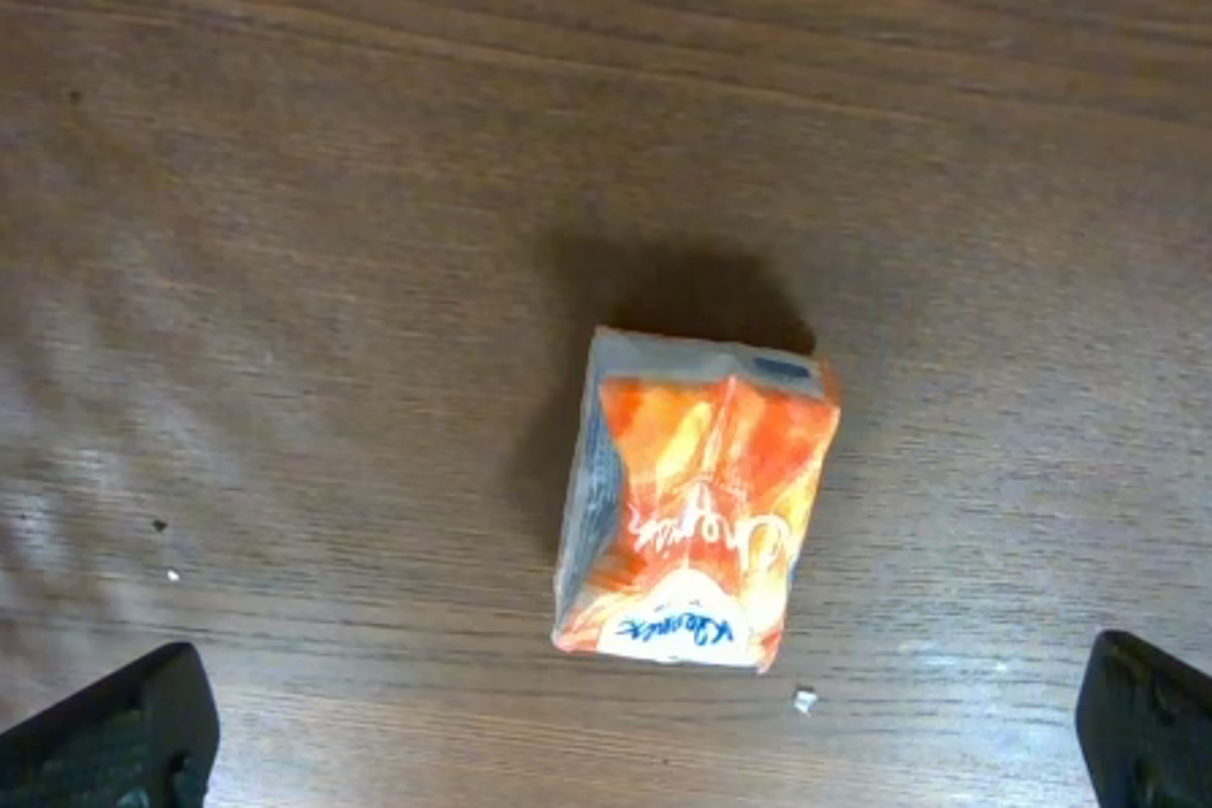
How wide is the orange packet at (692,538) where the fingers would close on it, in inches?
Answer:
2.1 inches.
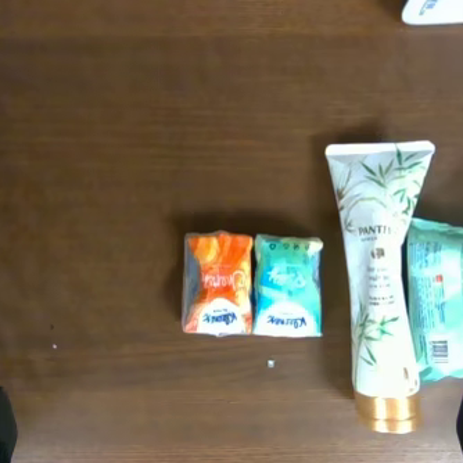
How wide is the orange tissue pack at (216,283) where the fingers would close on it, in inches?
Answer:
2.0 inches.
